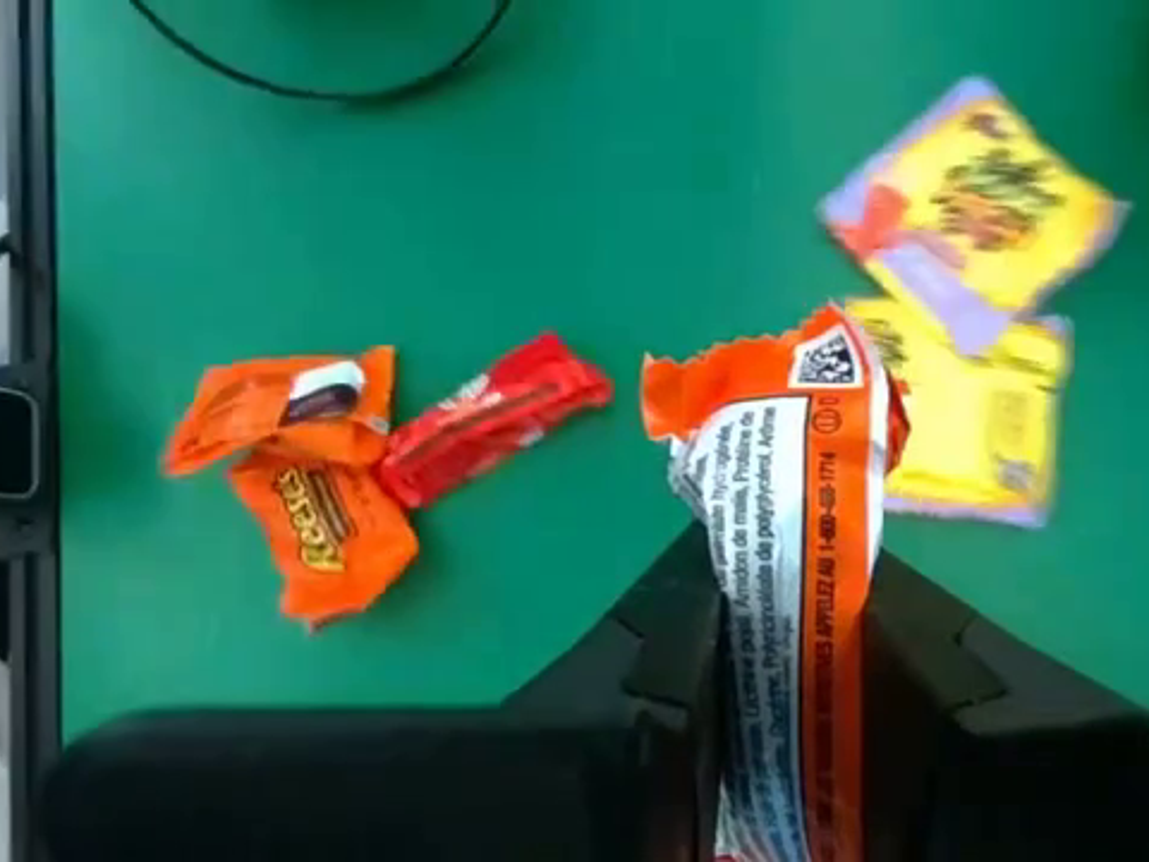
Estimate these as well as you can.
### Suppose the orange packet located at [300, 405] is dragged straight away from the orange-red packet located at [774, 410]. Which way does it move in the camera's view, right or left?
left

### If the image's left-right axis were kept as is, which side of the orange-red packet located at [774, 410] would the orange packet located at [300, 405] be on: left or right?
left

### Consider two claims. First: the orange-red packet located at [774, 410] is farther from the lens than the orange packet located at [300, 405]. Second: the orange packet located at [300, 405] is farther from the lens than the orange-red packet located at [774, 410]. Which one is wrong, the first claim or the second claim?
the first claim

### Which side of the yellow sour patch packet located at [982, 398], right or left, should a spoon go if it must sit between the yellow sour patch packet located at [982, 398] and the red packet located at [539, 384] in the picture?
left

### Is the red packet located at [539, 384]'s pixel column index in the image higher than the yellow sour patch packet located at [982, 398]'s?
no

